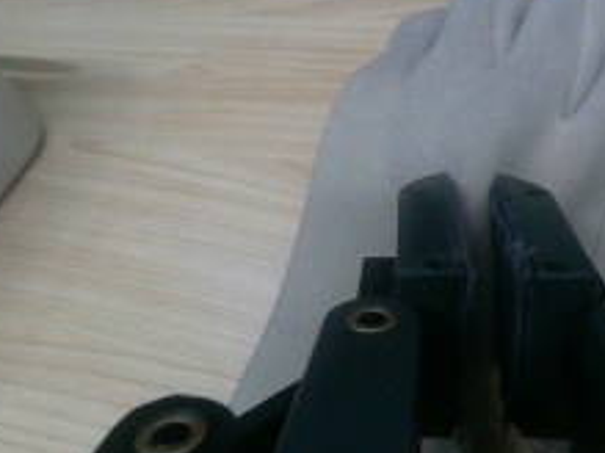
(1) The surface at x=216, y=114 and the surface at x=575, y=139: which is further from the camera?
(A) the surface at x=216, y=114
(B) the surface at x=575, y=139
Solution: (A)
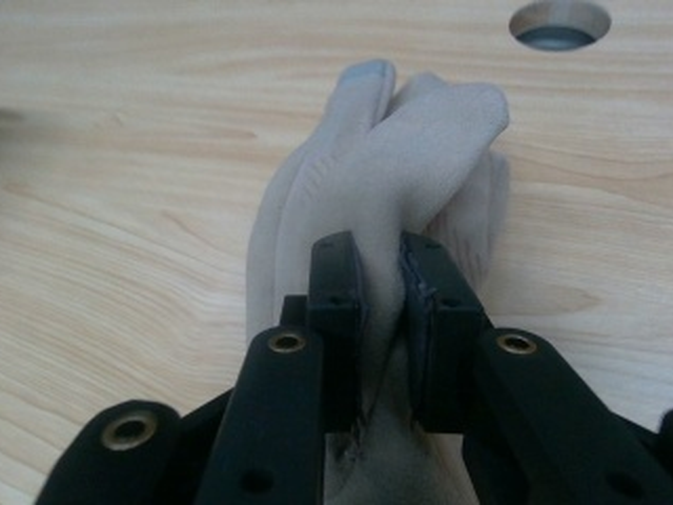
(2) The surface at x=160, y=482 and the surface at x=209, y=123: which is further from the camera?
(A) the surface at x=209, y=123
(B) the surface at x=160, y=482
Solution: (A)
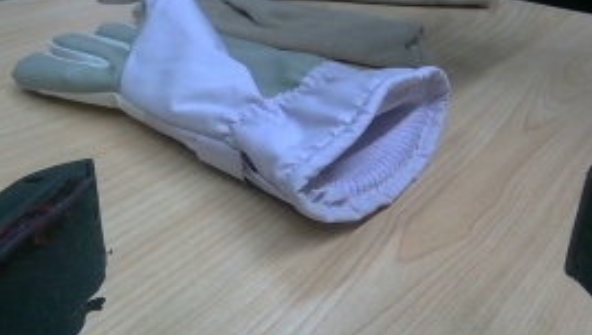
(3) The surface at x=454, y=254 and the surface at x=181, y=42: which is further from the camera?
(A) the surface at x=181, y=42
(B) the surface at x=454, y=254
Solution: (A)
